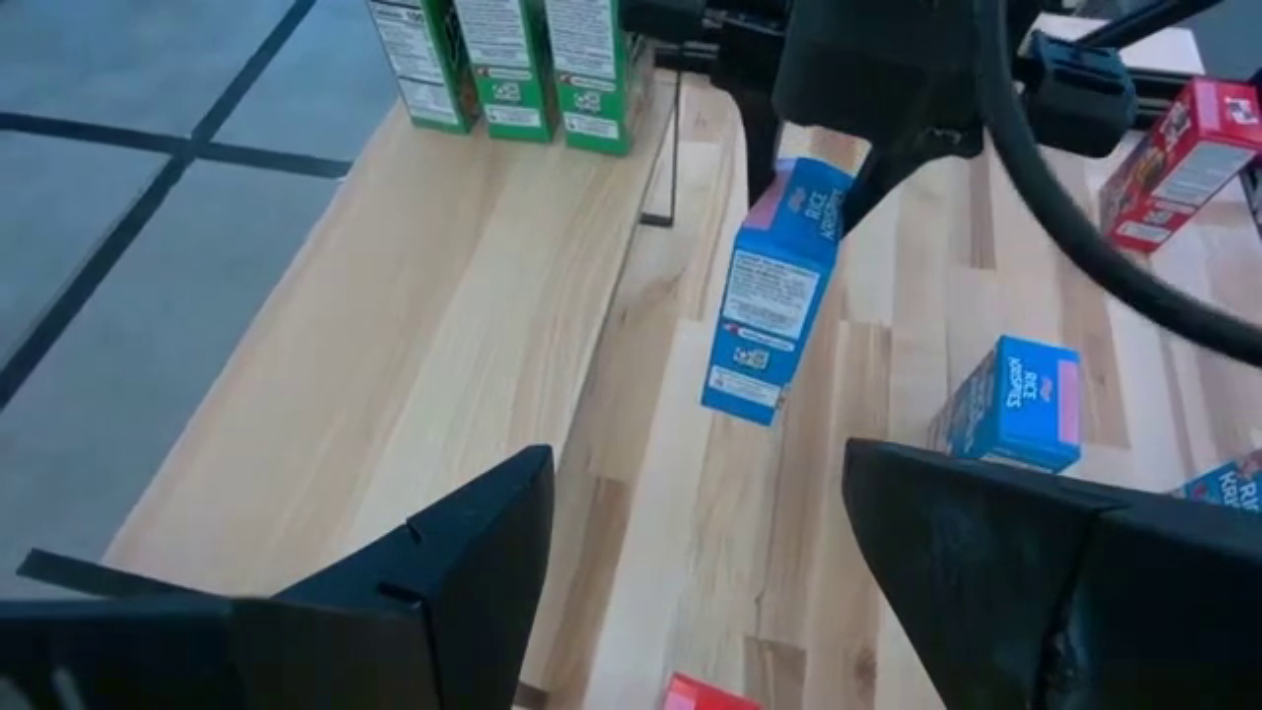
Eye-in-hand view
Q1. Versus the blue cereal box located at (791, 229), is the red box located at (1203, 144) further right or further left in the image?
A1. Right

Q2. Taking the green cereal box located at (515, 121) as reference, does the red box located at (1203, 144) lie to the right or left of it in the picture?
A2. Right

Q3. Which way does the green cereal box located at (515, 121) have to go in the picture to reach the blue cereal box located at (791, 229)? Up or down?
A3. Down

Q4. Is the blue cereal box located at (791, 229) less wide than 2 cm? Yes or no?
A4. No

